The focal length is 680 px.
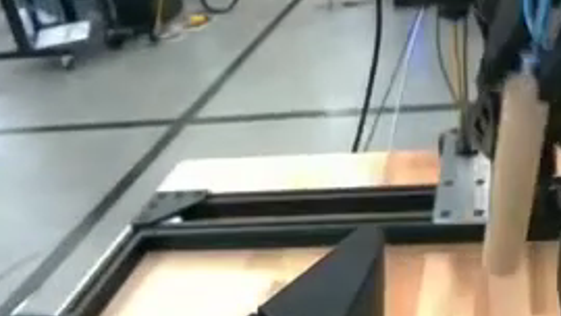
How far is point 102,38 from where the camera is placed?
4678mm

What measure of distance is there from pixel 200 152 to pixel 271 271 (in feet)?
7.798

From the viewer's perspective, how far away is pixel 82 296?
2.013 feet

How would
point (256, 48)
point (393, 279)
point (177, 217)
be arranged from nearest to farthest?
point (393, 279)
point (177, 217)
point (256, 48)

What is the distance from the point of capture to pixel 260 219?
667 mm

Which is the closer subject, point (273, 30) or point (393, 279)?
point (393, 279)

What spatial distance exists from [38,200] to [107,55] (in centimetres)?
180.4

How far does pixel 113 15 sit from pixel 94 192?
220.0 cm

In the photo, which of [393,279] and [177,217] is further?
[177,217]

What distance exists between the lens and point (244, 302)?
1.915 feet

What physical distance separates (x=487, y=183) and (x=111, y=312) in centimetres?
35.1

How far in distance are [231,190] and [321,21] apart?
3.737 metres

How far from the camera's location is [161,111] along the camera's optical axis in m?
3.461

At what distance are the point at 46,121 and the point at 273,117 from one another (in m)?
1.225

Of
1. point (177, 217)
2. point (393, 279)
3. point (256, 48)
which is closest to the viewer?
point (393, 279)

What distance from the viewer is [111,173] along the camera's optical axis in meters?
2.952

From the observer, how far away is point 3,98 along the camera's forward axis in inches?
159.74

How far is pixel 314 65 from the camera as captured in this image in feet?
11.963

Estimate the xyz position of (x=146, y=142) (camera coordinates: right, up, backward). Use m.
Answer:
(-0.574, 0.071, -3.162)

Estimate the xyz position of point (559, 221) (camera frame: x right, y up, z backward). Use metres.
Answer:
(0.244, -0.056, -0.558)

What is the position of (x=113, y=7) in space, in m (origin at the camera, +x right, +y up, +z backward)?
(-1.070, 0.996, -4.695)

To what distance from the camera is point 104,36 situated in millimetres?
4671

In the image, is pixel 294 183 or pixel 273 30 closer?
pixel 294 183
